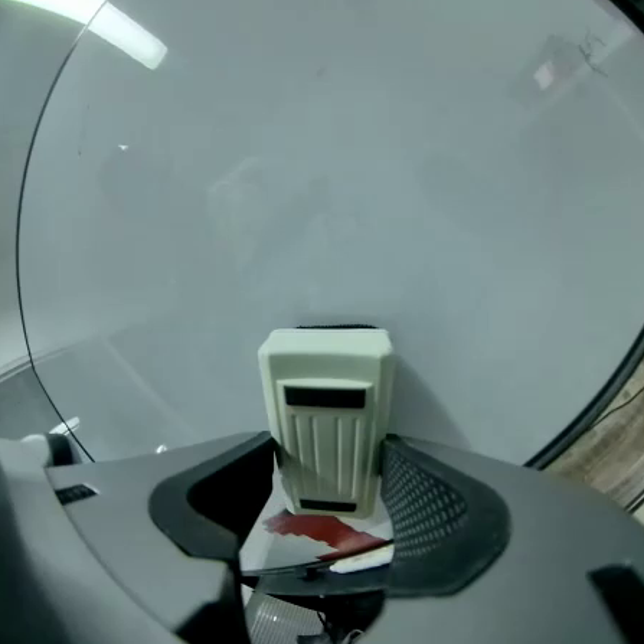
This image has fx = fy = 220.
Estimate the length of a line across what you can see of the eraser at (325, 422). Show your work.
Real span ~ 5.6 cm
Opposite edges: (268, 422), (388, 422)
Apparent span = 388 - 268 = 120 px
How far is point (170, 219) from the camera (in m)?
0.111
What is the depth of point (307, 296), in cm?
10.8
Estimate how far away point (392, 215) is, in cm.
8.9
